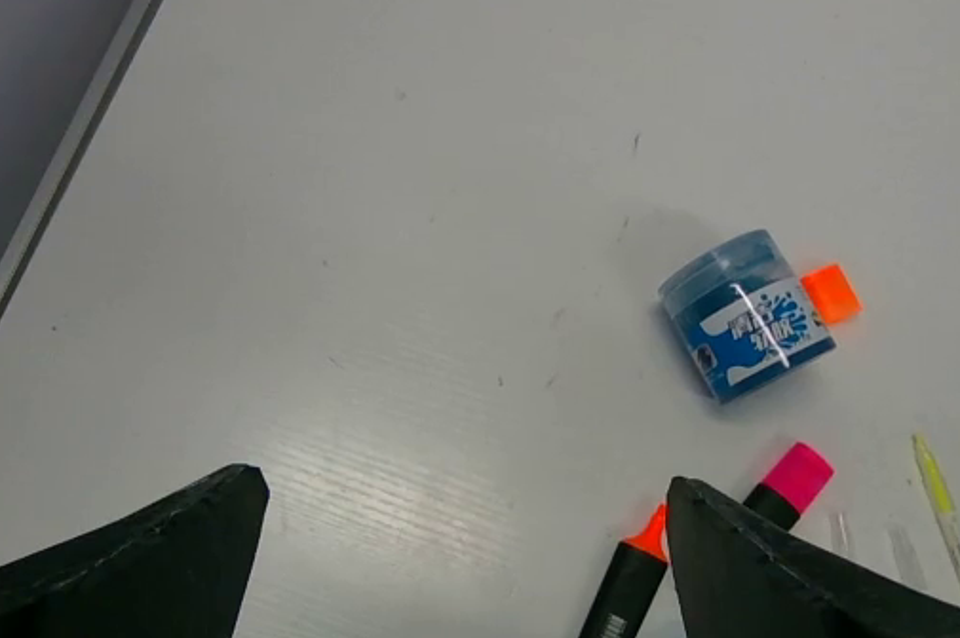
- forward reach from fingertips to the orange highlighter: 9.1 centimeters
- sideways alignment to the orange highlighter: 7.8 centimeters right
